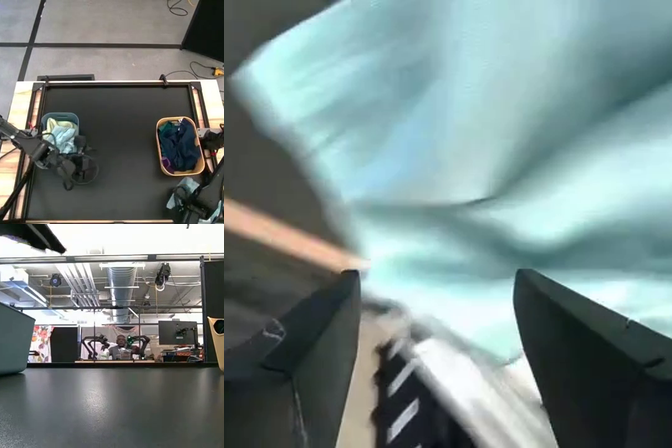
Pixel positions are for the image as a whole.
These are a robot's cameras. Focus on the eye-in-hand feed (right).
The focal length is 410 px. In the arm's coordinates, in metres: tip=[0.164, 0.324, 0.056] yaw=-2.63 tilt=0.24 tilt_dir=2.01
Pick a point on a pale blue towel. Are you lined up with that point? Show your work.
Pale blue towel: at (560, 162)
Where the gripper would land: (438, 164)
Offset right in the picture ≈ 0.052 m
Offset up in the picture ≈ 0.003 m
Picture right, in the arm's axes = (cos(yaw), sin(yaw)) = (cos(-2.63), sin(-2.63)) = (-0.872, -0.490)
Picture up, in the arm's axes = (-sin(yaw), cos(yaw)) = (0.490, -0.872)
Move = offset right * picture right + offset up * picture up = 0.052 * (-0.872, -0.490) + 0.003 * (0.490, -0.872) = (-0.044, -0.028) m
Target = tip + move = (0.164, 0.324) + (-0.044, -0.028) = (0.120, 0.296) m
Distance to move = sqrt((-0.044)^2 + (-0.028)^2) = 0.052 m
Lined up (within 0.02 m)? 0.052 >= 0.02, so no
